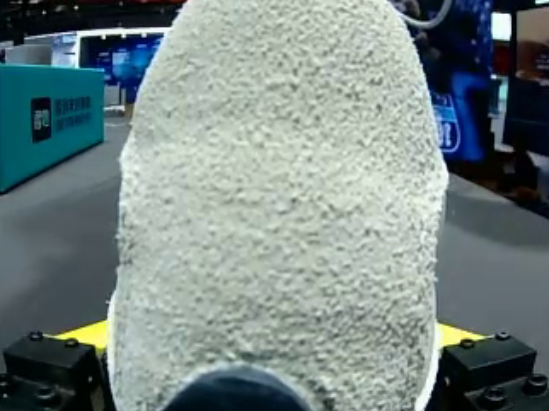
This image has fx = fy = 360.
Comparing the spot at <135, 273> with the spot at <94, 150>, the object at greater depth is the spot at <94, 150>.
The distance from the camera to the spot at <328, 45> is 5.2cm.
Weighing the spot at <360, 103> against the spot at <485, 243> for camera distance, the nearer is the spot at <360, 103>.
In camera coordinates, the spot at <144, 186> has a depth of 5.6cm.
